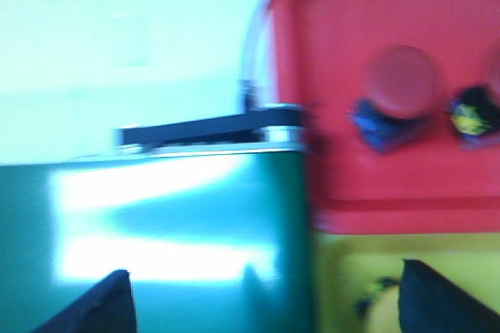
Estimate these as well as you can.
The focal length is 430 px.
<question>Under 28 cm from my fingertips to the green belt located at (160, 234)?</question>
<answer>yep</answer>
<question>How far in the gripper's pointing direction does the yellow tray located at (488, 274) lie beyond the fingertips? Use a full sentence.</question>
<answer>The forward offset of the yellow tray located at (488, 274) from the gripper's fingertips along the gripper's pointing direction is 13.3 cm.</answer>
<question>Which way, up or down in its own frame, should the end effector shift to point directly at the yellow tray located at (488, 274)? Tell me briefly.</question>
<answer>Move down.</answer>
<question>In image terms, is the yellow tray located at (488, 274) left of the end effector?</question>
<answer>nope</answer>
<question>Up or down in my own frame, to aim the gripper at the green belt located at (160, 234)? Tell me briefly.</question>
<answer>You'd move down.</answer>
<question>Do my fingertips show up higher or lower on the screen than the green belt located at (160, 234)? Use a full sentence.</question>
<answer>In the picture, the fingertips appear lower than the green belt located at (160, 234).</answer>
